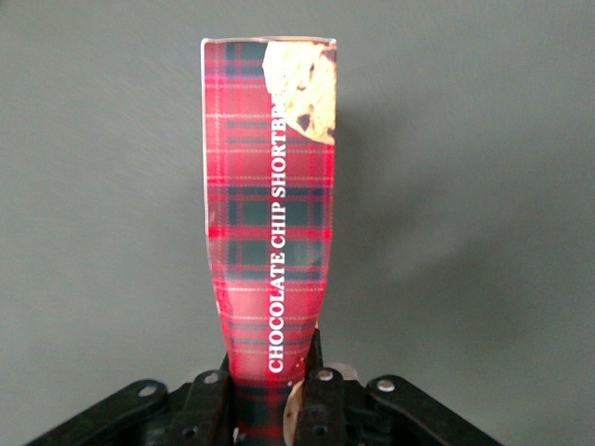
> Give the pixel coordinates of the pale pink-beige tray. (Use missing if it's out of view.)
missing
